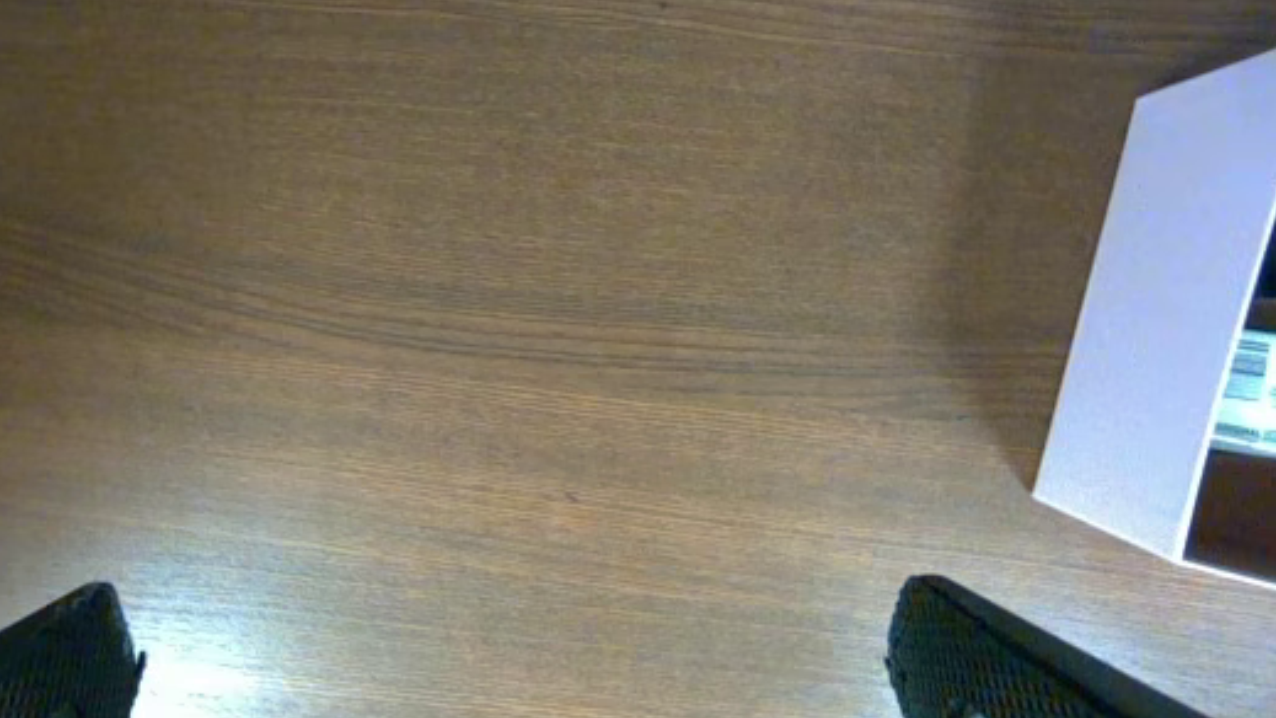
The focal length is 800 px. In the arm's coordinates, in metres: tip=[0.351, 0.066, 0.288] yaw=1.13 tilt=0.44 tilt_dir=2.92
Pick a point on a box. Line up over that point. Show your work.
Box: at (1144, 502)
Spot straight below the gripper: (582, 393)
Gap right in the picture ≈ 0.217 m
Gap up in the picture ≈ -0.031 m
Picture right, in the arm's axes = (cos(yaw), sin(yaw)) = (cos(1.13), sin(1.13)) = (0.427, 0.904)
Picture up, in the arm's axes = (-sin(yaw), cos(yaw)) = (-0.904, 0.427)
Move = gap right · picture right + gap up · picture up = 0.217 · (0.427, 0.904) + (-0.031) · (-0.904, 0.427) = (0.121, 0.183) m
Target = tip + move = (0.351, 0.066) + (0.121, 0.183) = (0.472, 0.249) m
Length of the move = √(0.121² + 0.183²) = 0.219 m
Lined up before the move (within 0.02 m)? 0.219 ≥ 0.02, so no
